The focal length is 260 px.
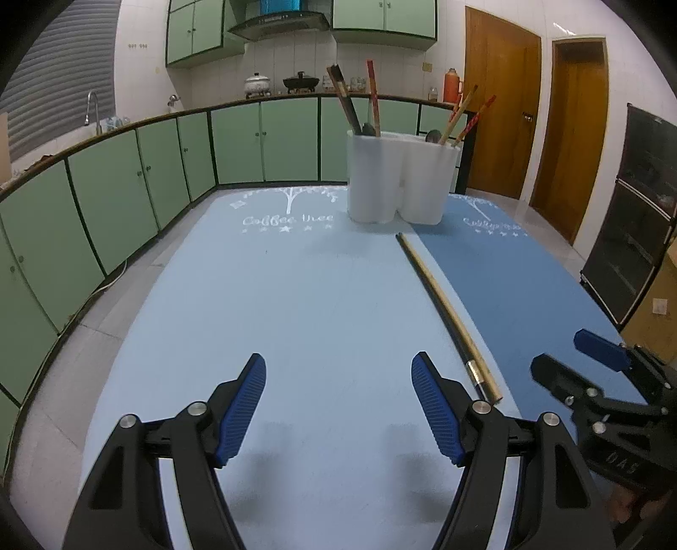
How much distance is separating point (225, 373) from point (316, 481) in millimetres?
99

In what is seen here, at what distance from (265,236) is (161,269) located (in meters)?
1.154

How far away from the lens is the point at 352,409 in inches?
6.03

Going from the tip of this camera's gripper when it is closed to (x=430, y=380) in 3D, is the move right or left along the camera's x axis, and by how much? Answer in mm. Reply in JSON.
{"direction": "right", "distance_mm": 37}

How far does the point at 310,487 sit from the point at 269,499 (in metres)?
0.025

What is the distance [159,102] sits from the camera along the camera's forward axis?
143.8cm

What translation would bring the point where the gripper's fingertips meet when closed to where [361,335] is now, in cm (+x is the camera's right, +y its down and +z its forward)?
(1.9, 0.3, 7.1)

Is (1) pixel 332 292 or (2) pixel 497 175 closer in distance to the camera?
(1) pixel 332 292

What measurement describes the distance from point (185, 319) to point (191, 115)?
2026 mm

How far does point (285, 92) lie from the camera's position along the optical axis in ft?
6.102

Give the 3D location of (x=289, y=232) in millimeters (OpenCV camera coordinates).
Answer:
(-63, -72, 327)

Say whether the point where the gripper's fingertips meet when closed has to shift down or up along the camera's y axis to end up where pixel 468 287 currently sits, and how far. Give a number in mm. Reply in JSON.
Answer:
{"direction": "up", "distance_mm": 36}

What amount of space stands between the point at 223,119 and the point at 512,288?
2.254 m

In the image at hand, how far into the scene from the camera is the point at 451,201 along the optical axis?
446 millimetres

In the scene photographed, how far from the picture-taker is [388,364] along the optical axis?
0.180 metres

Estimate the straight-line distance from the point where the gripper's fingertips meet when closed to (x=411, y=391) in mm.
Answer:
69

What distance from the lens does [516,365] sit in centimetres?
17.3

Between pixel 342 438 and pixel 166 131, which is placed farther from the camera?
pixel 166 131

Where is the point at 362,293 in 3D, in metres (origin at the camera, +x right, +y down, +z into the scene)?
(0.022, 0.006, 0.240)

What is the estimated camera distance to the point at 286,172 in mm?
1936

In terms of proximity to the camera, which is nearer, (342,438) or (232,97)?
(342,438)

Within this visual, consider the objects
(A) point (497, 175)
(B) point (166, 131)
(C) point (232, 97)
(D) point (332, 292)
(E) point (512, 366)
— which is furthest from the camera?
(A) point (497, 175)

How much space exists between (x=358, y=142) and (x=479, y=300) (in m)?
0.227

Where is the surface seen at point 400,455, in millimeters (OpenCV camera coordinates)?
(36, 100, 128)

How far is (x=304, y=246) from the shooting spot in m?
0.302

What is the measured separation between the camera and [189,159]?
153.4 cm

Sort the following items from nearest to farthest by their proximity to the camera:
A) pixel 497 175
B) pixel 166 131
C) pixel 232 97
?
pixel 166 131, pixel 232 97, pixel 497 175
